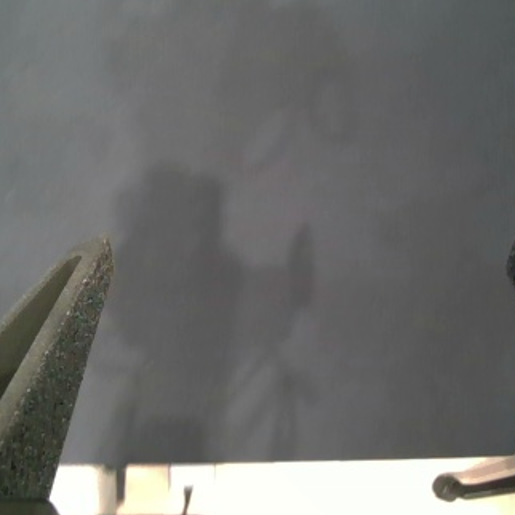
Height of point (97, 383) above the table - 0 millimeters.
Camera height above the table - 319 millimeters.
